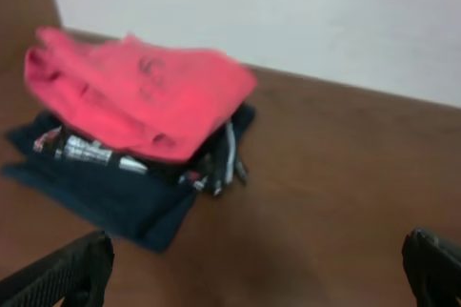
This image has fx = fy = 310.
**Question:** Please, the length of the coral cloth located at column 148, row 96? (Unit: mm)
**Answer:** 236 mm.

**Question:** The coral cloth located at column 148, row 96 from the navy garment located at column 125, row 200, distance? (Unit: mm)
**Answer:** Somewhere around 125 mm.

